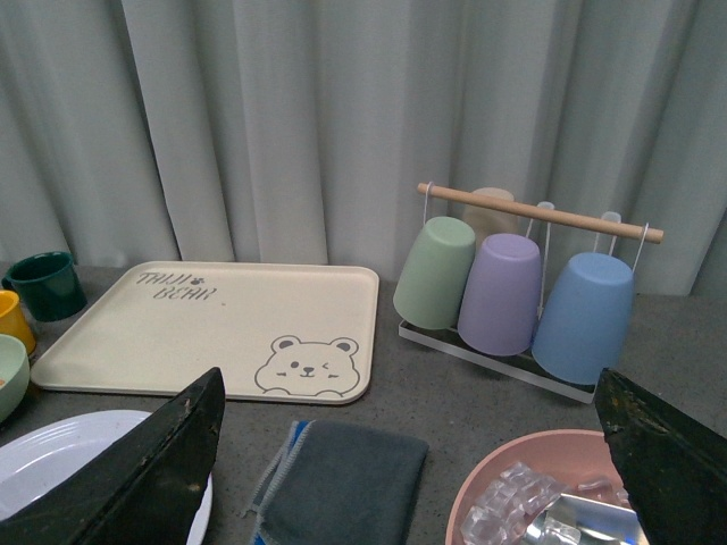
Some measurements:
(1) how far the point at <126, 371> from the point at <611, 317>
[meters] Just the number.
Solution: 0.509
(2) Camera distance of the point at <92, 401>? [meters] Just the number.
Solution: 0.482
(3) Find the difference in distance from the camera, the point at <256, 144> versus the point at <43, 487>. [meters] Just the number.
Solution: 0.180
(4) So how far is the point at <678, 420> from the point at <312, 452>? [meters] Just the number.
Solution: 0.356
